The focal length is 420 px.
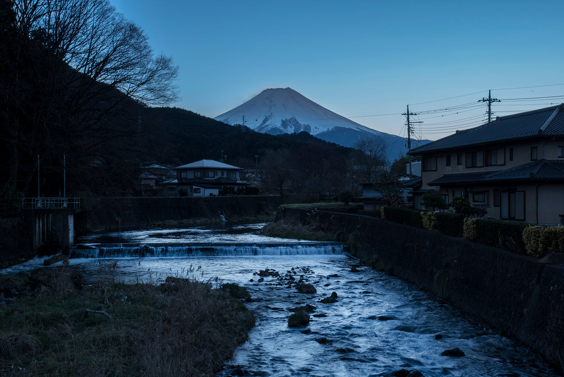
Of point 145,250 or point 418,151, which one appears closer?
point 145,250

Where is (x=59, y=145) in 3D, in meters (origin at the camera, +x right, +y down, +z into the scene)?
(-11.16, -2.17, 21.08)

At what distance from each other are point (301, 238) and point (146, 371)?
20.4 m

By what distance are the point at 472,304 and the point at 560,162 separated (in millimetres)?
11816

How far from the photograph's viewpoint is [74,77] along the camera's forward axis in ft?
74.9

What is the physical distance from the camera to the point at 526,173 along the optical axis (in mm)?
18000

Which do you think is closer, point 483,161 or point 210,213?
point 483,161

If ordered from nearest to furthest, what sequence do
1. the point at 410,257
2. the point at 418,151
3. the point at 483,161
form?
the point at 410,257 → the point at 483,161 → the point at 418,151

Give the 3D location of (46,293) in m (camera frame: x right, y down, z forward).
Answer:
(-5.82, 2.59, 10.38)

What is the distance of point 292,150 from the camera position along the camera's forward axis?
76938mm

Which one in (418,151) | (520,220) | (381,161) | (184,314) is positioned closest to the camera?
(184,314)

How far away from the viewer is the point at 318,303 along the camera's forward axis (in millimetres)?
11797

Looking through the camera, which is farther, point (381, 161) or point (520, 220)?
point (381, 161)

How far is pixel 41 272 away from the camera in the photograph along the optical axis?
14750 millimetres

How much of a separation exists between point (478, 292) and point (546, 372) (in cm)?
316

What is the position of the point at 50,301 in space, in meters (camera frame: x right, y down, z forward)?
(-5.29, 2.59, 9.62)

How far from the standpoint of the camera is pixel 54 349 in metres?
6.69

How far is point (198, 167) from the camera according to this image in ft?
196

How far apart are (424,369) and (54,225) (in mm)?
20939

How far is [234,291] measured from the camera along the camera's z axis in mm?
11891

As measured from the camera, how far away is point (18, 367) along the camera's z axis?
5.88 m

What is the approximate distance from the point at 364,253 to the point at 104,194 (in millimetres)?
25180

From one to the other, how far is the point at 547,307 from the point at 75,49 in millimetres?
24072
